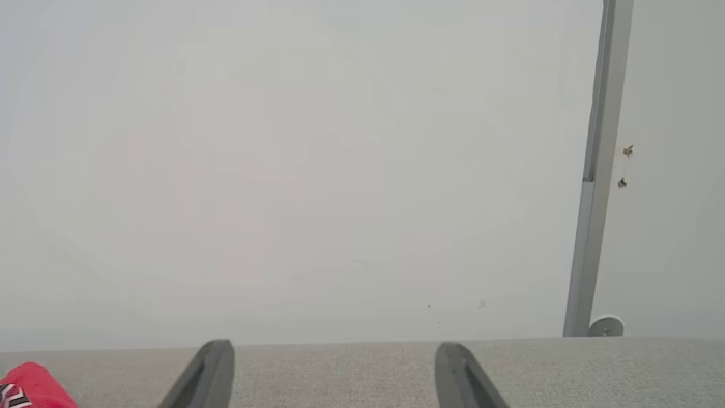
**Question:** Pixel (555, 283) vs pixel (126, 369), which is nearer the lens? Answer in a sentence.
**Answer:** Pixel (126, 369) is closer.

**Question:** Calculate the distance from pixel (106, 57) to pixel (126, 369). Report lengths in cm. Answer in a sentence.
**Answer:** It comes to 32.7 cm.

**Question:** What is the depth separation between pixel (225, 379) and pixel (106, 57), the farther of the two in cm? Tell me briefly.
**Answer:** Around 44.3 cm deeper.

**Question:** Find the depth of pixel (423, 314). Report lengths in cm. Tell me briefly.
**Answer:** Roughly 62.4 cm from the viewpoint.

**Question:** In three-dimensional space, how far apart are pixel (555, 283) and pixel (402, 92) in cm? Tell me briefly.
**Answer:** Just about 28.6 cm.

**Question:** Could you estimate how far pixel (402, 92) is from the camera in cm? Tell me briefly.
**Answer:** Somewhere near 55.3 cm.

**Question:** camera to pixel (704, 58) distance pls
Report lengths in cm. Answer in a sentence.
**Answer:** The depth is 59.8 cm.

